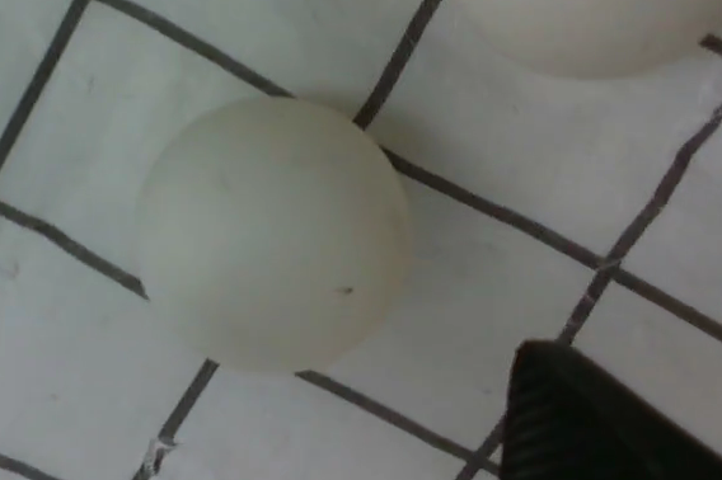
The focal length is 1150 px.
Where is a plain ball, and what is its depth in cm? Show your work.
Pixel: (272, 250)
Opposite edges: (137, 235), (411, 235)
Span in pixels = 411 - 137 = 274 px
True span ≈ 3.9 cm
Depth = focal length × true span / span in pixels = 1150 × 3.9 / 274 = 16.4 cm
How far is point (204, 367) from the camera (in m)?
0.193
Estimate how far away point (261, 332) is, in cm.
16.0
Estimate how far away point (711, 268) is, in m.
0.187
